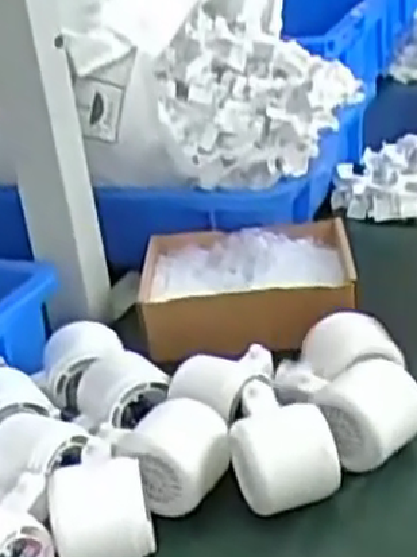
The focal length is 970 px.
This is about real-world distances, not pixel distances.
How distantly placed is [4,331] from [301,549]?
0.944 ft

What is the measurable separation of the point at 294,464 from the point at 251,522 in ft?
0.149

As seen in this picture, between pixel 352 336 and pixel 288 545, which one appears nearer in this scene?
pixel 288 545

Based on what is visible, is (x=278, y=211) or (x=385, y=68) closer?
(x=278, y=211)

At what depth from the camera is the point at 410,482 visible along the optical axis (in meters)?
0.571

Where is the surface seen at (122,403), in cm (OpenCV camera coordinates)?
(-5.6, 8.1, 62.7)

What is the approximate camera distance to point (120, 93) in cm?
86.7

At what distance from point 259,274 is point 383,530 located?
323mm

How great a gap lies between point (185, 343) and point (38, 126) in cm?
19.5

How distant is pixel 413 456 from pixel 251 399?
0.108m

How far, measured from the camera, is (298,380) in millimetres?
631

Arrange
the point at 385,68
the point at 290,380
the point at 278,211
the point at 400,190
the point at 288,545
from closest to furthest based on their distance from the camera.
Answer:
the point at 288,545 < the point at 290,380 < the point at 278,211 < the point at 400,190 < the point at 385,68

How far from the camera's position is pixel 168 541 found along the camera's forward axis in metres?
0.558

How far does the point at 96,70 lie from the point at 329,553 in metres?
0.490

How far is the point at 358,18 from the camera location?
1323 millimetres

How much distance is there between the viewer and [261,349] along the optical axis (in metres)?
0.663

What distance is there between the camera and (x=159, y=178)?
34.25 inches

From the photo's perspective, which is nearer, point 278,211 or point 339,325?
point 339,325

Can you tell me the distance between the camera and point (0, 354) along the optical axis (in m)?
0.692

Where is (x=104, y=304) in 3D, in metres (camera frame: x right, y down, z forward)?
(-0.087, 0.022, 0.826)

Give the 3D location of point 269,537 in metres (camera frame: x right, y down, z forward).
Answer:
(0.034, 0.147, 0.539)

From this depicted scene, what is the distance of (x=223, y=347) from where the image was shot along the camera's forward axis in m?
0.767

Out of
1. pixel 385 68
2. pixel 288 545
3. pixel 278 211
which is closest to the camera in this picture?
pixel 288 545
